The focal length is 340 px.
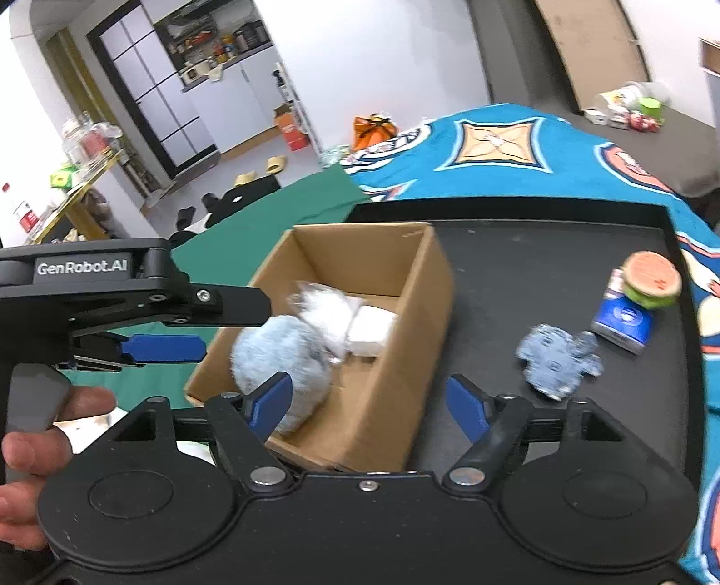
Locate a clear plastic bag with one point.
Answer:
(325, 315)

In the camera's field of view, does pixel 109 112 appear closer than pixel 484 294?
No

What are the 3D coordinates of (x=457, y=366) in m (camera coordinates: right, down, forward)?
(0.088, 0.067, 0.294)

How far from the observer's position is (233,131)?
245.5 centimetres

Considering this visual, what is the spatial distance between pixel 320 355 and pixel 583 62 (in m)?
0.859

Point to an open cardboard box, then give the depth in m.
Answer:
(427,288), 0.256 m

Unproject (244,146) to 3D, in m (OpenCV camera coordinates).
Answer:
(-0.975, -1.228, 2.552)

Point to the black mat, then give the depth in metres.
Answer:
(541, 252), 0.335 metres

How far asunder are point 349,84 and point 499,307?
1.445 meters

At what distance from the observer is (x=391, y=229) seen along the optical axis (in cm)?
29.4

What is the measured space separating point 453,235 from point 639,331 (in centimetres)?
25.0

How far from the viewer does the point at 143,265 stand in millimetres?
100

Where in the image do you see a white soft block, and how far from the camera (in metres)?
(373, 329), 0.303 metres

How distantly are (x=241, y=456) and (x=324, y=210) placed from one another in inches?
21.11

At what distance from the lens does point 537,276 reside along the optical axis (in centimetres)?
31.9

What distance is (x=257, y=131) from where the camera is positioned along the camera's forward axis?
98.60 inches

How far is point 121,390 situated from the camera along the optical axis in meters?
0.457

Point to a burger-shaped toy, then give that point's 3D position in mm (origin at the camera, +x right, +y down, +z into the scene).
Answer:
[652,279], at (246, -12, 207)

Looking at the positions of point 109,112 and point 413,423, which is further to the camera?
point 109,112

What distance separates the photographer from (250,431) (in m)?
0.073

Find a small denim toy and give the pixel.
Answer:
(559, 361)

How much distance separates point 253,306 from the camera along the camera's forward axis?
15.8cm

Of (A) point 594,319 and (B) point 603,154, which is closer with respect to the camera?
(A) point 594,319
